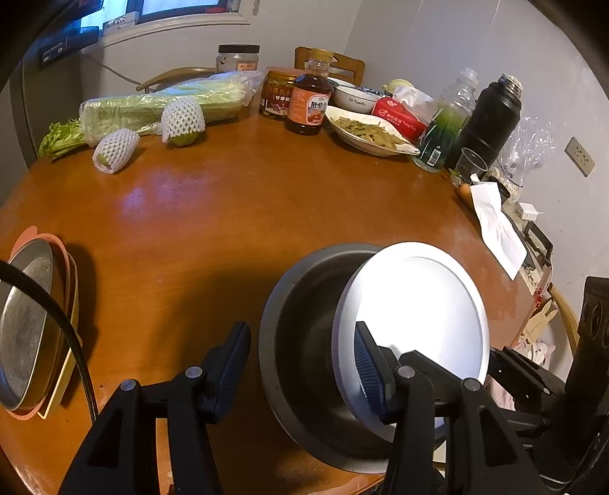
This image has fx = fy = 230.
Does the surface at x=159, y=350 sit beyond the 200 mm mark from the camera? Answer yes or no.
No.
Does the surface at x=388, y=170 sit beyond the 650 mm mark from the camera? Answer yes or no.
No.
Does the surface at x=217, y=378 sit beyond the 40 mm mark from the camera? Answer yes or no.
Yes.
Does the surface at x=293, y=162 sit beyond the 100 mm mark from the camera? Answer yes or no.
Yes.
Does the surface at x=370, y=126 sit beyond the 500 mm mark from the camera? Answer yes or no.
No.
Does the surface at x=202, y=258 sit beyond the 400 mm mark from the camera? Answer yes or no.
No.
